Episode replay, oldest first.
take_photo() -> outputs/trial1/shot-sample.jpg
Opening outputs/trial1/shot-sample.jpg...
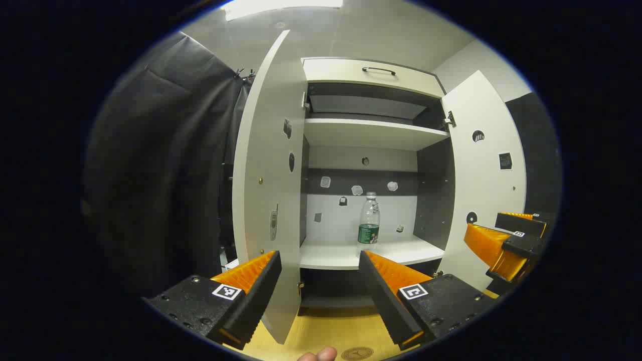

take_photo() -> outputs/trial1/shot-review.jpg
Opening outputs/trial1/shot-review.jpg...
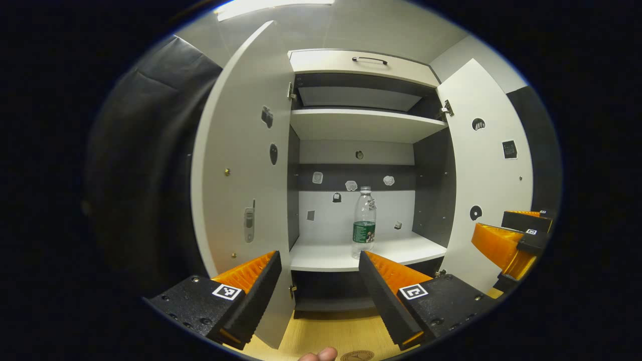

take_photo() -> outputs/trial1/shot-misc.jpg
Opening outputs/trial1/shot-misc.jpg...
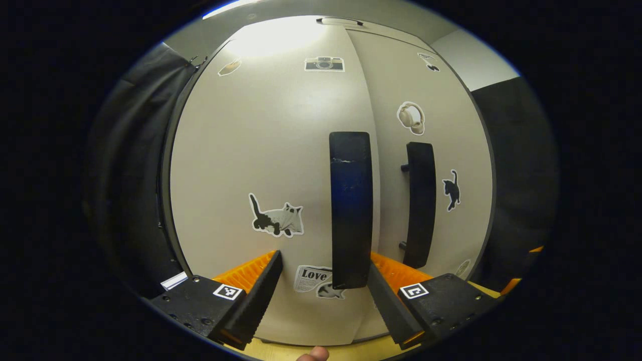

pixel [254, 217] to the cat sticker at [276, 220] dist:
0.02 metres
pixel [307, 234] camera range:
0.15 metres
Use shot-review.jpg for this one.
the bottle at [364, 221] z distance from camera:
0.39 metres
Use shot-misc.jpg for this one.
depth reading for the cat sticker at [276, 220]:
0.15 metres
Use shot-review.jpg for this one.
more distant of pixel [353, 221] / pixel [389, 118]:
pixel [353, 221]
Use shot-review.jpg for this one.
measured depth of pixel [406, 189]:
0.61 metres
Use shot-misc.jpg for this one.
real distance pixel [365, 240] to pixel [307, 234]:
0.06 metres
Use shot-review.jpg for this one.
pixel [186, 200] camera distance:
0.47 metres
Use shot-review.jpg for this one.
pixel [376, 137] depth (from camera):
0.56 metres
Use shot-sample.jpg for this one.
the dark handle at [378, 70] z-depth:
0.39 metres
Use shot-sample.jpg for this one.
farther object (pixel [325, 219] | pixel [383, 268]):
pixel [325, 219]
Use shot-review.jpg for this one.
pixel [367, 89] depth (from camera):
0.46 metres
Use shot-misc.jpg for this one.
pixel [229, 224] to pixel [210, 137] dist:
0.12 metres
